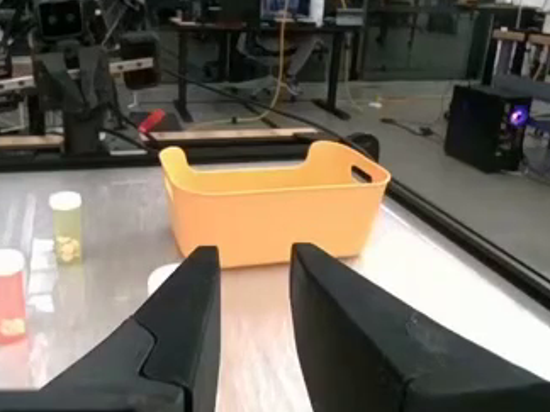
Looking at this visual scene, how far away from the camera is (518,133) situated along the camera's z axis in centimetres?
356.1

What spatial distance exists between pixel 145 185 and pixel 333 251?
0.276 m

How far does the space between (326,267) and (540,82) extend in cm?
394.0

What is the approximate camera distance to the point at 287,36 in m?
4.366

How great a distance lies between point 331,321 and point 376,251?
0.471m

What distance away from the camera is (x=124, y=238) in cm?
53.6

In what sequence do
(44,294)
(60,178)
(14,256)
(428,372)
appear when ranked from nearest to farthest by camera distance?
(428,372)
(14,256)
(44,294)
(60,178)

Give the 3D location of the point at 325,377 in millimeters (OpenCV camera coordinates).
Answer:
(8, 28, 93)

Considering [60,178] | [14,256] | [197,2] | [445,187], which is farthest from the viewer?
[197,2]

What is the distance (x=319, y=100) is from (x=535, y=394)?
4.966m

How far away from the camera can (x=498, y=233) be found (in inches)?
106.90

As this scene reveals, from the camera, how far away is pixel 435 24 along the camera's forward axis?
16.423 ft

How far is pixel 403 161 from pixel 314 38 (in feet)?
4.513

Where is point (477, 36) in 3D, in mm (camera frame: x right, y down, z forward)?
(1759, -1490, 4987)

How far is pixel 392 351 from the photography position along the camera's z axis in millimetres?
70

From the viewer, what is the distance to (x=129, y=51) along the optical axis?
56.0cm

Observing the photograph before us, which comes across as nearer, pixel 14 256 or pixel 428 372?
pixel 428 372

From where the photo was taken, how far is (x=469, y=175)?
3518mm

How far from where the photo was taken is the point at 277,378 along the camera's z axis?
1.198ft

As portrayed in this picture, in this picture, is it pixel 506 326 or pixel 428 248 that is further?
pixel 428 248

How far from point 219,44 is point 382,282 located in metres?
4.054

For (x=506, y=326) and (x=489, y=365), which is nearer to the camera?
(x=489, y=365)

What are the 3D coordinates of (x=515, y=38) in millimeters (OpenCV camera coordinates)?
(1450, -1026, 3489)
